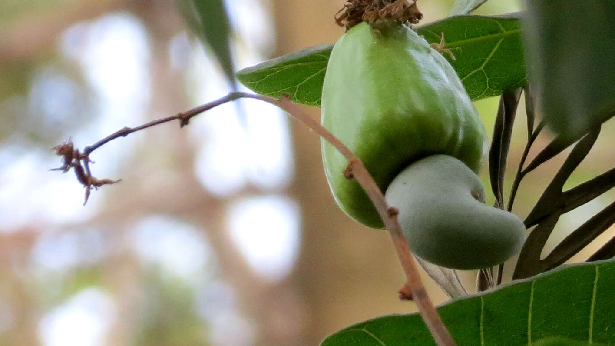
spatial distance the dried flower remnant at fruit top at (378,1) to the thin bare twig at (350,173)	7.2 cm
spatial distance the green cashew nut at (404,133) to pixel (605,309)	7.6 cm
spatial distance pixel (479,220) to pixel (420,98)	5.0 cm
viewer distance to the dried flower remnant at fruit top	41.1 cm
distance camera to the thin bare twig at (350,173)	36.4 cm
